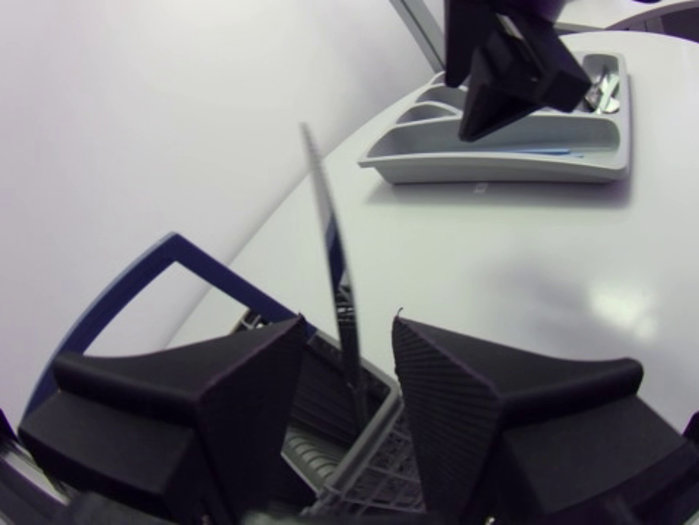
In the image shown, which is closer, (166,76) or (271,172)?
(166,76)

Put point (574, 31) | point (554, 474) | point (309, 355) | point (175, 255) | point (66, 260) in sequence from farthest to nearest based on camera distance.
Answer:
point (574, 31) → point (66, 260) → point (309, 355) → point (175, 255) → point (554, 474)

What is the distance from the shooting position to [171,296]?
0.622 meters

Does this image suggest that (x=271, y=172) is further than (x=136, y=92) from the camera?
Yes

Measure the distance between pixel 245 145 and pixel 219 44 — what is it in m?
0.256

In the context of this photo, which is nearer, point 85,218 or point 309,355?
point 309,355

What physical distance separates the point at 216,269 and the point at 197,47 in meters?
0.693

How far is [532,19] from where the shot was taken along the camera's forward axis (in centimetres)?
11.0

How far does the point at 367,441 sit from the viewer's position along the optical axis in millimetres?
115

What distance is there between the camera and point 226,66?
2.007ft

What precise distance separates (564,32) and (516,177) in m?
0.672

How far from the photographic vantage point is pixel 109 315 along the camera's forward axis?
10.9cm

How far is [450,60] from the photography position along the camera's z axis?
207 millimetres

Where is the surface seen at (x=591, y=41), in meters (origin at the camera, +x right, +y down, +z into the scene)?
(0.477, -0.415, 0.399)

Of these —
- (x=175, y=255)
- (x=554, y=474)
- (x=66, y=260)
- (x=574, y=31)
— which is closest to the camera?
(x=554, y=474)

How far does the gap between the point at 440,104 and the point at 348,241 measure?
0.262 meters

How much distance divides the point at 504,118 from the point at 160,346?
723 millimetres

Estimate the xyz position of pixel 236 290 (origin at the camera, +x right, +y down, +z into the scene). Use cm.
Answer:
(-5.2, 1.4, 14.6)

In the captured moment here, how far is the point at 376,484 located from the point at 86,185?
679mm

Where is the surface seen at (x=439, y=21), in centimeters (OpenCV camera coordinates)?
(34.4, -90.2, 97.0)

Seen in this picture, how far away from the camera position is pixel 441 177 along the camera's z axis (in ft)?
1.290

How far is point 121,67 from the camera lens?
1.544 feet

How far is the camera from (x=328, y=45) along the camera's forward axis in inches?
29.73
